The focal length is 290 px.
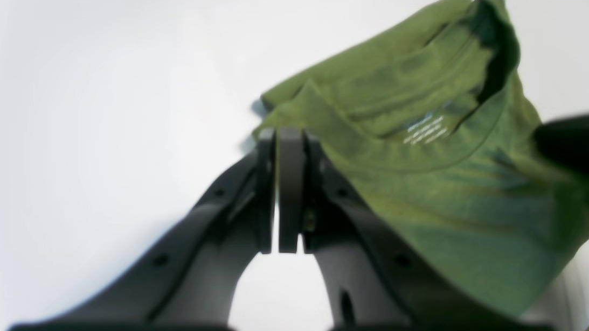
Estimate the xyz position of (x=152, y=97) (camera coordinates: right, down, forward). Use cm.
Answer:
(-8.5, -4.1, 17.3)

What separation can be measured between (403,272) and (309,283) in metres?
0.122

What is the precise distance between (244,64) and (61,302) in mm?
167

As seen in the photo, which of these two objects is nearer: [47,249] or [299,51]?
[47,249]

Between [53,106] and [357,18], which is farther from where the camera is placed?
[357,18]

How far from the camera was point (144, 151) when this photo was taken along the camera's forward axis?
0.543ft

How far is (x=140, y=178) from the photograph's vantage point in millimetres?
162

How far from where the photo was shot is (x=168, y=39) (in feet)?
0.601

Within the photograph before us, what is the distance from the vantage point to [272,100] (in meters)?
0.195

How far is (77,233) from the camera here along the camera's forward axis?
14.8 centimetres

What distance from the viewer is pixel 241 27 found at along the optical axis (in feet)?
0.653

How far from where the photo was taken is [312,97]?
0.664 feet

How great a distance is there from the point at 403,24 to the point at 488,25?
9.6cm

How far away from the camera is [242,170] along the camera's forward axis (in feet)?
0.310

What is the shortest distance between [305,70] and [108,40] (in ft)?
0.413

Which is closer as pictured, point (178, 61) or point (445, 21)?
point (178, 61)

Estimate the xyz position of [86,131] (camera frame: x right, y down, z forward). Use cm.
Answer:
(-11.7, -1.9, 16.0)

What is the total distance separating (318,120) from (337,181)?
0.118 metres

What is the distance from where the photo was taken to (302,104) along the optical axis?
0.657ft

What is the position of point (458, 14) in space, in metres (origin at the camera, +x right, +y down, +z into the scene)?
(0.148, -0.136, 0.267)

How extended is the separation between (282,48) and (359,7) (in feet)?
0.251
